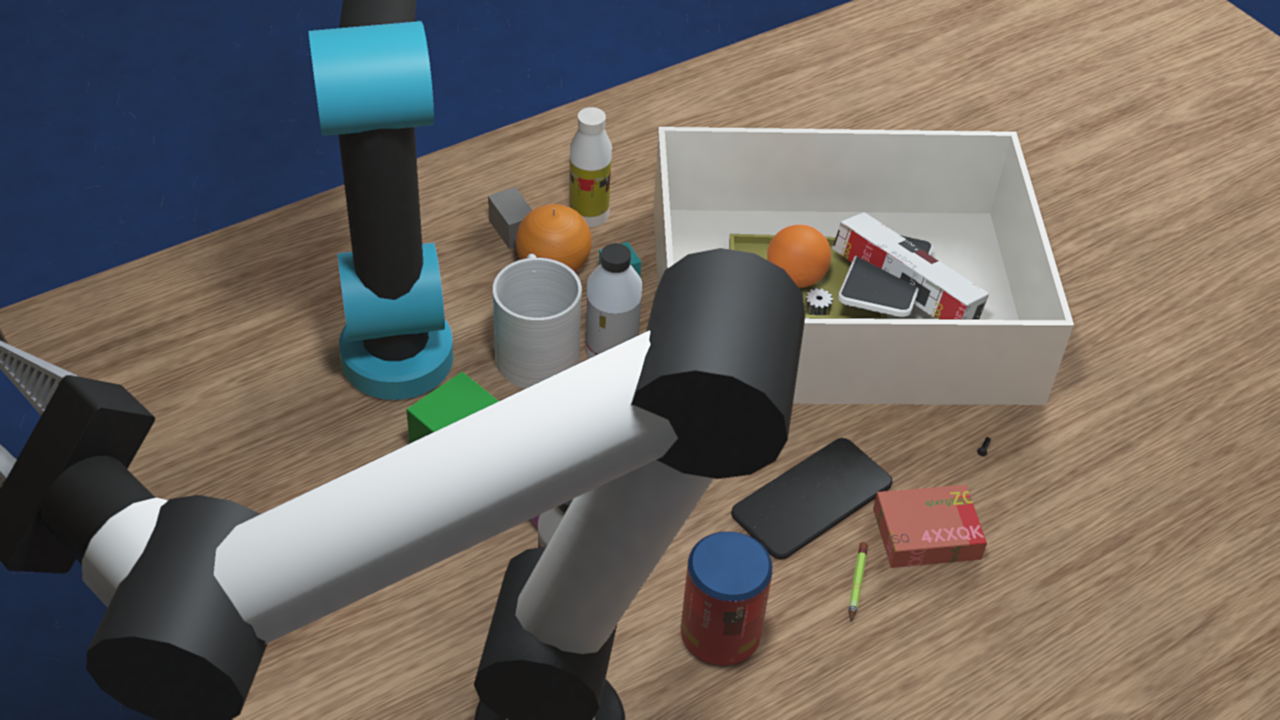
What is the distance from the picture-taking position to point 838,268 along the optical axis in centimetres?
180.3

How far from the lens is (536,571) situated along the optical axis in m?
1.207

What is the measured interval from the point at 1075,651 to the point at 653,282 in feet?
1.984

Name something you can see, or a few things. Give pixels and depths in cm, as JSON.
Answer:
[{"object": "box", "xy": [912, 268], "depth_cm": 172.3}, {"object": "bottle", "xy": [612, 301], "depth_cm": 162.0}]

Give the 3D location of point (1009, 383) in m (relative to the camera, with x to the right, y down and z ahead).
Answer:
(0.380, 0.024, 1.658)

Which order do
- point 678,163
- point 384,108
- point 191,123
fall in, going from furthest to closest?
point 191,123, point 678,163, point 384,108

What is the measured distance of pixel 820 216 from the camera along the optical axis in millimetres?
1865

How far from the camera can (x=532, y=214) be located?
1746 mm

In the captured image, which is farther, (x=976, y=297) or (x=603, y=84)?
(x=603, y=84)

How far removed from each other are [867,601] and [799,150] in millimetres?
548

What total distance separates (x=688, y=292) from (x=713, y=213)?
34.52 inches

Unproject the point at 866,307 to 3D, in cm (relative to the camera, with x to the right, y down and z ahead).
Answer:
(23.8, -5.5, 169.5)

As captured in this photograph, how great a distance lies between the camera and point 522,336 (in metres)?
1.612

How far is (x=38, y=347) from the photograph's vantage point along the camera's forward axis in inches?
66.02

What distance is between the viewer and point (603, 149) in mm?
1768

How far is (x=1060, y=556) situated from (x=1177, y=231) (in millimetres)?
522

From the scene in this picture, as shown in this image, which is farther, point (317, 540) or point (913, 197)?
point (913, 197)

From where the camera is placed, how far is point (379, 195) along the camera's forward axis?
4.777 ft
